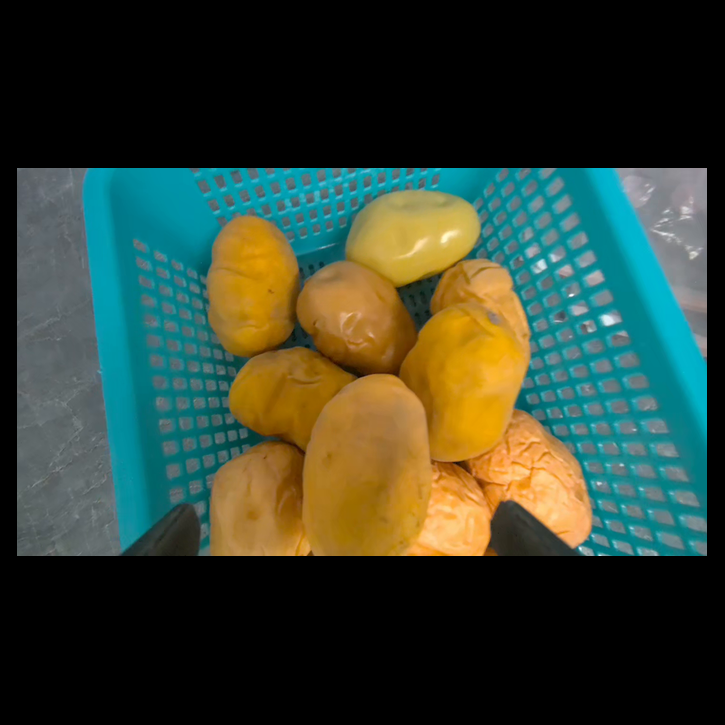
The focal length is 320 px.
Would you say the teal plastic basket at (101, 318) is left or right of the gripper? left
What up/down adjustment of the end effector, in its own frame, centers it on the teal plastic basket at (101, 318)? 3.1 cm up
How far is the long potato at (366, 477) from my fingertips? 3.7 cm
